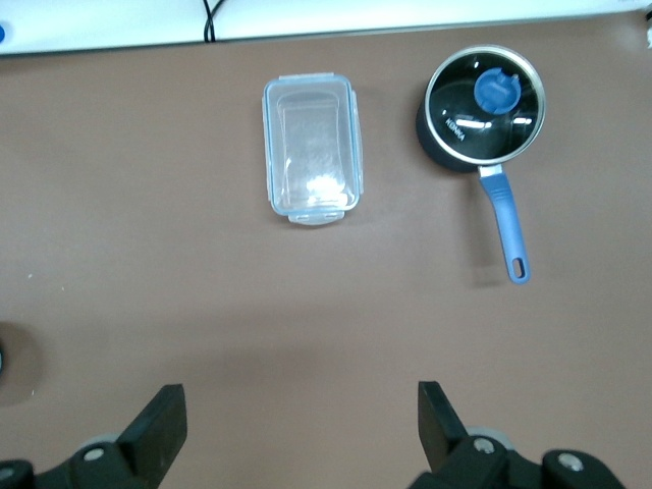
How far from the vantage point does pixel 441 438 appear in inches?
4.54

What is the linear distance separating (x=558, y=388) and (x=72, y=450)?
2.639 ft

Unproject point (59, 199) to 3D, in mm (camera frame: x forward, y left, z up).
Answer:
(653, 450, 78)

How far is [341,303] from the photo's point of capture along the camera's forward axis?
2.108 ft

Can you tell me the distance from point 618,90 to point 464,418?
59.3 centimetres

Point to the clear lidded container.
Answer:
(313, 162)

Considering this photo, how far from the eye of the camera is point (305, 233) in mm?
646

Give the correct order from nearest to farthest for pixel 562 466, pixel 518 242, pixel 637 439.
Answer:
pixel 562 466, pixel 518 242, pixel 637 439

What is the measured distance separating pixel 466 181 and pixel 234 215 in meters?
0.382

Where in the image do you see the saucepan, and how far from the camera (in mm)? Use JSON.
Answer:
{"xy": [485, 107], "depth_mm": 584}

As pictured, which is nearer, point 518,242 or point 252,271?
point 518,242

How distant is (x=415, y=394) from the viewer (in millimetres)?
638

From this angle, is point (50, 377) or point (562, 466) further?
point (50, 377)

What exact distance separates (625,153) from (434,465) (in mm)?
719

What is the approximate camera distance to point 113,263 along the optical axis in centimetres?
65.0

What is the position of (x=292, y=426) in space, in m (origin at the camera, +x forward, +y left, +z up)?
(0.640, 0.058, -0.294)

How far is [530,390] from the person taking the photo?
63.6 centimetres

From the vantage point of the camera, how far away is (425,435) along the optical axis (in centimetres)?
13.8

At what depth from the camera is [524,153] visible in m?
0.641
